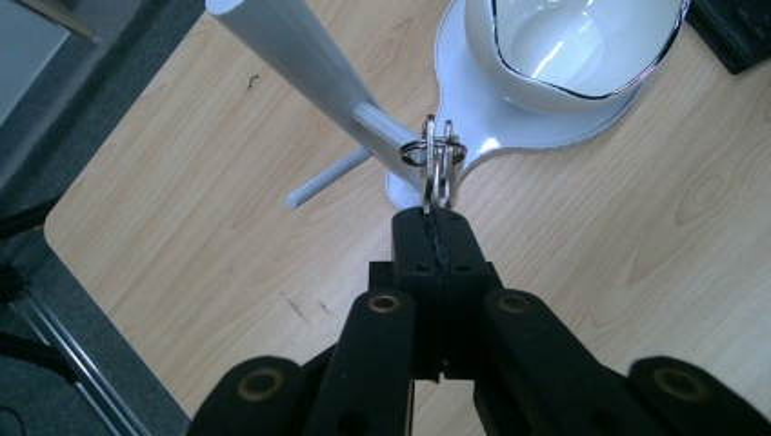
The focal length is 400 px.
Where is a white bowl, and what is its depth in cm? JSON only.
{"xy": [566, 53], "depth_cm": 30.9}
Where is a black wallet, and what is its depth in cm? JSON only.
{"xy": [731, 22], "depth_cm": 28.1}
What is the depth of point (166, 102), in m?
0.402
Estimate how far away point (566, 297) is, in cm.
30.6
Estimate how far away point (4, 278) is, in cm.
117.7
